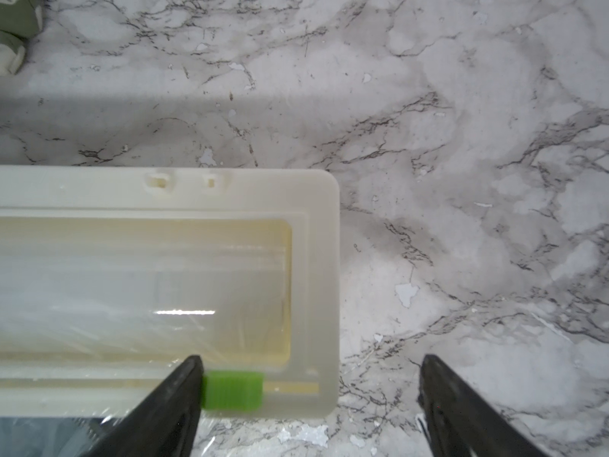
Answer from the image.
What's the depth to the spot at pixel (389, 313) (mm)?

176mm

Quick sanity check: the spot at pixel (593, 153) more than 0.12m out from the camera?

yes

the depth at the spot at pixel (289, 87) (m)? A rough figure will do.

0.19m

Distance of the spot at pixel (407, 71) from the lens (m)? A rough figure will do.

0.19m

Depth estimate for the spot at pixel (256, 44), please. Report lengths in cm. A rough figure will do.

19cm

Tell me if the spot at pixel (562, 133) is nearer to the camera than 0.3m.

yes

